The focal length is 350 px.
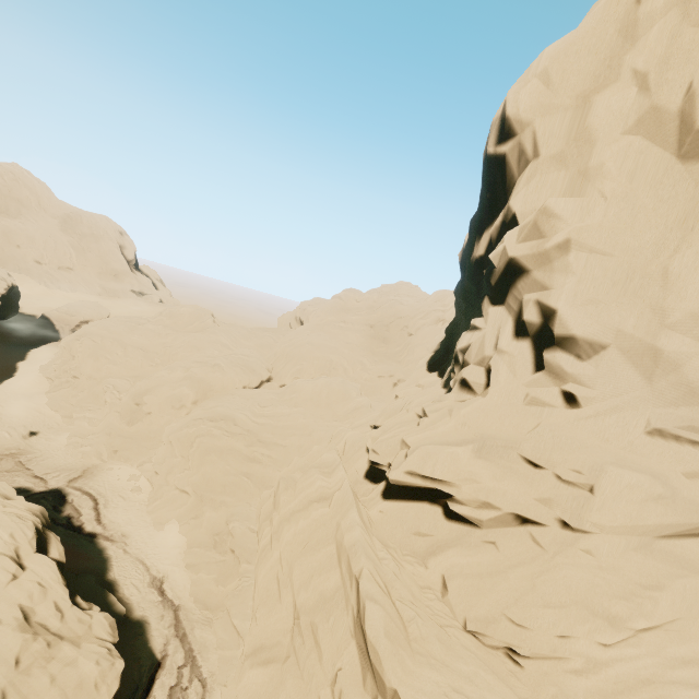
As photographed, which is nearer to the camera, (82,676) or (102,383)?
(82,676)

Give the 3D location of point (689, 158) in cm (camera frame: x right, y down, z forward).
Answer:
(773, -433, 795)

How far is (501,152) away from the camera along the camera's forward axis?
10.7m

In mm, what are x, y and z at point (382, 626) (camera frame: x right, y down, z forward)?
(686, 5703, 7199)

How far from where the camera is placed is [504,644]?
862cm

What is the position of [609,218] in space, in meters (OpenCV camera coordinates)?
(6.37, -3.19, 8.55)

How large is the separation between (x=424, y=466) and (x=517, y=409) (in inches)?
134

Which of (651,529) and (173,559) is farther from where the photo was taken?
(173,559)

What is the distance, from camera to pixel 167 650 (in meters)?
21.0

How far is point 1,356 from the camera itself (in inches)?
1997

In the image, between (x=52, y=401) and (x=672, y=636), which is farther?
(x=52, y=401)

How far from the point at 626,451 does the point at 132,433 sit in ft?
142

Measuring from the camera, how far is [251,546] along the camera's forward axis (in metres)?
25.2

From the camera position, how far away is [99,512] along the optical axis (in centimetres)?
3028

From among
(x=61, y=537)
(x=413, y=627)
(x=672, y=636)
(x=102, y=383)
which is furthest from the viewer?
(x=102, y=383)

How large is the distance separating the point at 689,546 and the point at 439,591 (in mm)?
6851

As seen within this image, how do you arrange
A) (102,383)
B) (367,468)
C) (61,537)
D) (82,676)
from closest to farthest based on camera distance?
(367,468) < (82,676) < (61,537) < (102,383)

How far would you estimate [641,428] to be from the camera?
9.30 m

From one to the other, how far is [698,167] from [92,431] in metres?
50.0

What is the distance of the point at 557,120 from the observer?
920 cm

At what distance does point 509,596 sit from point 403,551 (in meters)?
3.08

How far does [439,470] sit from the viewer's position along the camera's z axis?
9.74m

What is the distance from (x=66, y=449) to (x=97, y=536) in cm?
1406
